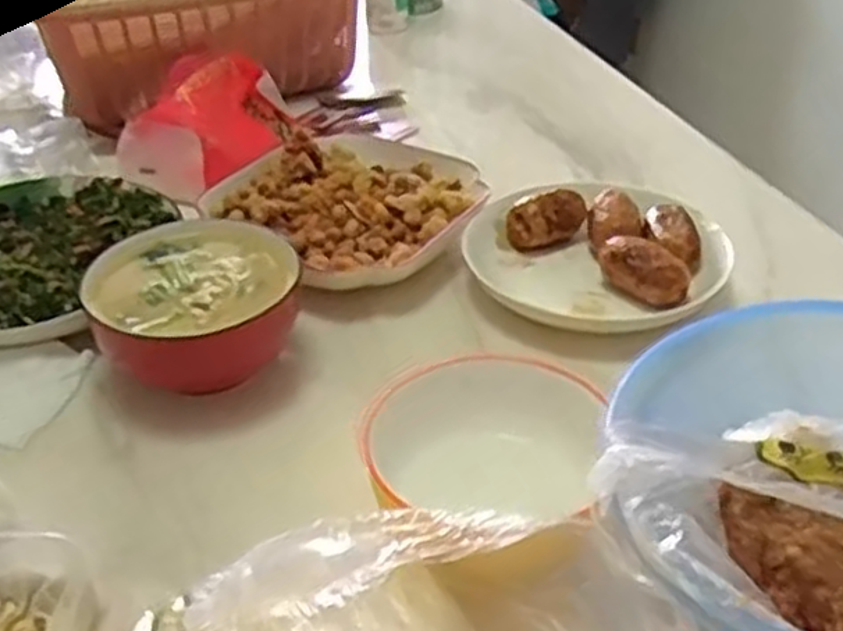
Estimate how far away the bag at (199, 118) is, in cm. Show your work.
Edges: (123, 175), (271, 77)
Actual size ≈ 14.9 cm
Size in the image = √((271 - 123)² + (175 - 77)²) = 178 px
Focal length ≈ 970 px
Depth = focal length · actual size / size in the image = 970 · 14.9 / 178 = 81.2 cm
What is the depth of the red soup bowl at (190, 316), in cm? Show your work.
Edges: (79, 298), (299, 298)
Actual size ≈ 13.6 cm
Size in the image = 299 - 79 = 220 px
Depth = focal length · actual size / size in the image = 970 · 13.6 / 220 = 60.0 cm
